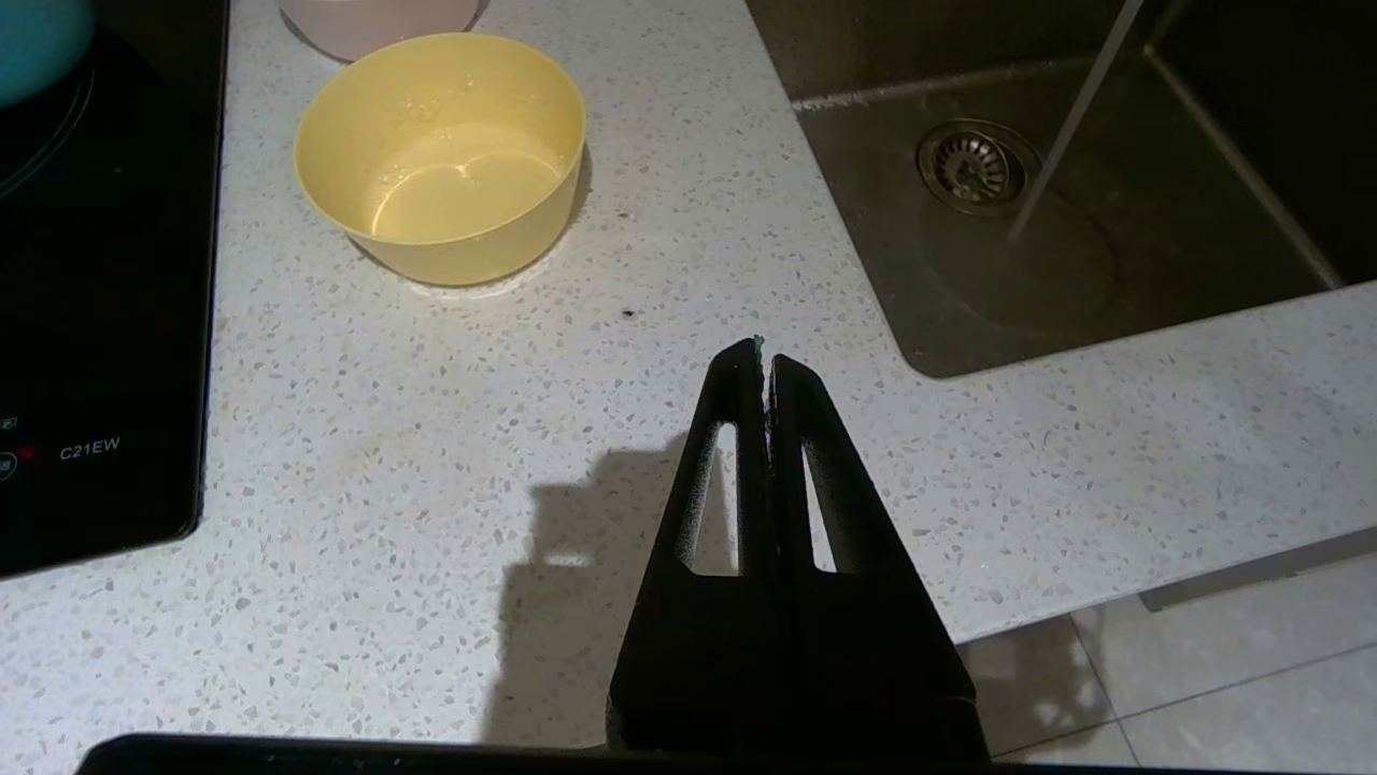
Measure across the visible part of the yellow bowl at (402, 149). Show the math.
Physical size ≈ 12.5 cm
Endpoints: (298, 132), (576, 178)
Size in pixels = √((576 - 298)² + (178 - 132)²) = 282 px
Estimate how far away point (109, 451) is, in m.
0.27
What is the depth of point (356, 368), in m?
0.30
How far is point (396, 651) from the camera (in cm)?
24.5
